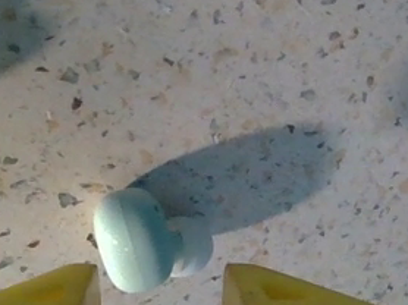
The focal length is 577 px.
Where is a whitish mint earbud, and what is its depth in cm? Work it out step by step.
Pixel: (129, 242)
Edges: (132, 186), (169, 279)
Apparent size = sqrt((169 - 132)^2 + (279 - 186)^2) = 100 px
Physical size: about 1.9 cm
Depth = focal length * physical size / apparent size = 577 * 1.9 / 100 = 11.0 cm
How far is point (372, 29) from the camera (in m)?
0.120
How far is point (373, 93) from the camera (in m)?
0.126
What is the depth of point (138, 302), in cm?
13.0
